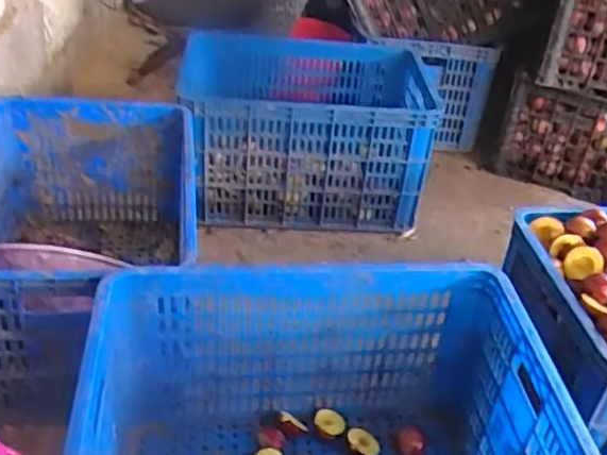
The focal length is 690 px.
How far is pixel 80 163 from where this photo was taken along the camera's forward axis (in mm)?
1285

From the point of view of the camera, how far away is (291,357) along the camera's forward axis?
3.351ft

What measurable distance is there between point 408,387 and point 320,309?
0.714 ft

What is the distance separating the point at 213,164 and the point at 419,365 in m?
0.60

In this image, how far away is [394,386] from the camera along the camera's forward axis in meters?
1.07

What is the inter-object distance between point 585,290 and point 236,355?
522mm

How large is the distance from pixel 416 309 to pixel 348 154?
52.1cm

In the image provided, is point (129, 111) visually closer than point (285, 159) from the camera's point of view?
Yes

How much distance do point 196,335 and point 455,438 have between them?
43.0 cm

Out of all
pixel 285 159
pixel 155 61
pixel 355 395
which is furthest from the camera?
pixel 155 61

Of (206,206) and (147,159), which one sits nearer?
(147,159)

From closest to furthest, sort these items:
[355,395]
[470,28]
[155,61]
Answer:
[355,395] → [470,28] → [155,61]

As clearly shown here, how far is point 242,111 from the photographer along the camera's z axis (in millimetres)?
1293

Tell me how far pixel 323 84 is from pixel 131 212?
1.810 ft

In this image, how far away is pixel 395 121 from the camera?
1.33m

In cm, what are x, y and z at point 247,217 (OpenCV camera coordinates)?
(-12.1, -2.2, 149.7)

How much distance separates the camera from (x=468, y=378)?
1.02m

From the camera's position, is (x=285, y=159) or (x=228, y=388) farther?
(x=285, y=159)

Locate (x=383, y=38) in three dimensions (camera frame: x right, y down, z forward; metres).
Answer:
(0.191, -0.452, 1.639)

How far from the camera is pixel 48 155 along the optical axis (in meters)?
1.27

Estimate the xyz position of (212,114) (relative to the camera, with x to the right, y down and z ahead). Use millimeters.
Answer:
(-168, -209, 1283)

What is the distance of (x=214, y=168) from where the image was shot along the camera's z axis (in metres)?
1.40

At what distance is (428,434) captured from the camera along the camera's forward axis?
41.97 inches
